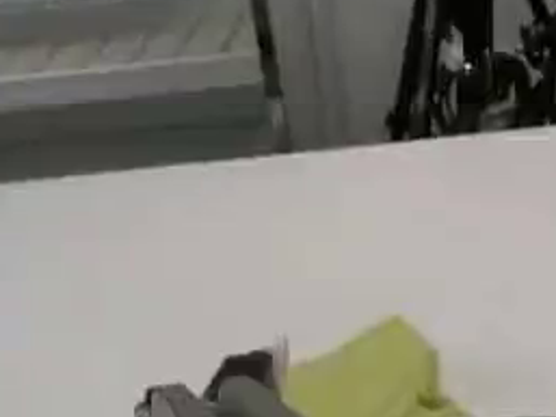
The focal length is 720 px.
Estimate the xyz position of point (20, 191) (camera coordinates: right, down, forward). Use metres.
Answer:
(-0.156, -0.011, 0.483)

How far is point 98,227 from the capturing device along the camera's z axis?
0.423 m

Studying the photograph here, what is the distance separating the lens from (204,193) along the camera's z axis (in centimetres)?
43.8

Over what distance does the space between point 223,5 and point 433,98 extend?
356 mm

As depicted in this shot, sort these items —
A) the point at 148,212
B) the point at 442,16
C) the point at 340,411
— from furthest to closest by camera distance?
the point at 442,16, the point at 148,212, the point at 340,411

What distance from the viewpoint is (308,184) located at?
0.429 metres

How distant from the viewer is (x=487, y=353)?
27.3 centimetres

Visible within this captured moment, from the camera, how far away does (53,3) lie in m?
1.262

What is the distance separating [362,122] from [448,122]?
1.559ft

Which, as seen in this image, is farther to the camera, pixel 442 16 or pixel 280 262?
pixel 442 16

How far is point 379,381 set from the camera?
26.8 cm

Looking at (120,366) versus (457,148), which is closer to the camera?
(120,366)

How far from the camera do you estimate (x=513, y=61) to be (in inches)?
36.85

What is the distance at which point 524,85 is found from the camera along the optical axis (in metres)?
0.944

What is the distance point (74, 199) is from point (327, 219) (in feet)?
0.536

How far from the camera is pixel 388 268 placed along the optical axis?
1.103ft

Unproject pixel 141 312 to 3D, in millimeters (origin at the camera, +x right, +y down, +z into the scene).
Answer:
(-60, 47, 343)

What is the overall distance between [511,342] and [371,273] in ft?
0.269

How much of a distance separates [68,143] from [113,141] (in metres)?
0.078

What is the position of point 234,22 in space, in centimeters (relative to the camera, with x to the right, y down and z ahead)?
(-5.6, -25.9, 102.8)

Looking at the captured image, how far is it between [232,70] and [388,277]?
0.582 metres

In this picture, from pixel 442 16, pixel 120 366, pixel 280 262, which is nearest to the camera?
pixel 120 366

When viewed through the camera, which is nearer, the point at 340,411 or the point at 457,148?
the point at 340,411
